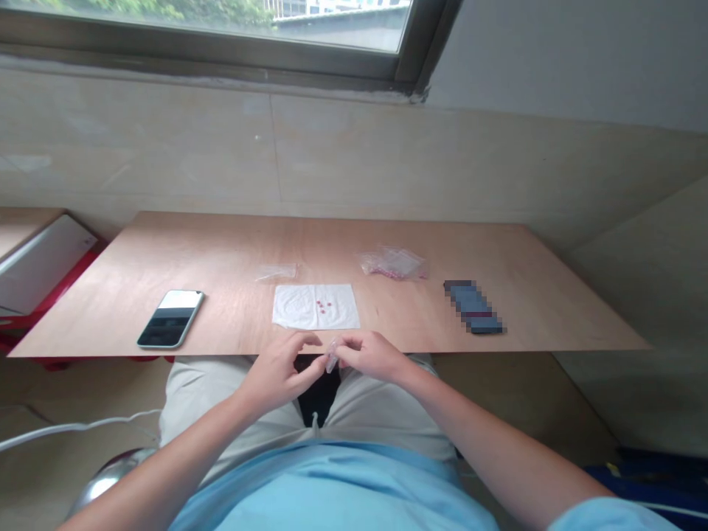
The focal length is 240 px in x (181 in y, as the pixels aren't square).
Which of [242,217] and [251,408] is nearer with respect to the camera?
[251,408]

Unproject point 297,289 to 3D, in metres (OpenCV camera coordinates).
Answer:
(-0.128, 0.071, 0.529)

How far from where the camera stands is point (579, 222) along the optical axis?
2.677 ft

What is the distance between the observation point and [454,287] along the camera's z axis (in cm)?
58.3

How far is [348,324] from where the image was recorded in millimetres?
486

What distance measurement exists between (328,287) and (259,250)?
231 mm

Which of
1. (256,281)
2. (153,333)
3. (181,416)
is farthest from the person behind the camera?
(256,281)

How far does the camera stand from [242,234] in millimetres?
647

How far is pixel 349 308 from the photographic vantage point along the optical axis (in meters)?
0.514

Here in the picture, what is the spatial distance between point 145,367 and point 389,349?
982 millimetres

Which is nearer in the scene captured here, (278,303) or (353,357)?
(353,357)

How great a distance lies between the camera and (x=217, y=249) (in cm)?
59.2

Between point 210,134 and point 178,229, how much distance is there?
0.321 meters

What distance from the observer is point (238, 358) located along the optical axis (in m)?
0.415

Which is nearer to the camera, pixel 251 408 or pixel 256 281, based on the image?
pixel 251 408

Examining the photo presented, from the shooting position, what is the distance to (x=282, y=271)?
1.825 feet

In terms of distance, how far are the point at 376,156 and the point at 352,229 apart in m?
0.258

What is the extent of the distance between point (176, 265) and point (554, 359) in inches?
59.15

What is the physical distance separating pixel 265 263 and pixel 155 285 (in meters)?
0.240

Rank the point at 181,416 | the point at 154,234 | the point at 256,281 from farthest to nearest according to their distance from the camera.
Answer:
the point at 154,234 > the point at 256,281 > the point at 181,416

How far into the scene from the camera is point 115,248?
53.7cm

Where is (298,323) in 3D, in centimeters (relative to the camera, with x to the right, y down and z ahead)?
(-11.2, 15.3, 46.6)

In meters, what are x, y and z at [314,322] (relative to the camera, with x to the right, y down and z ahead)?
(-0.081, 0.153, 0.475)
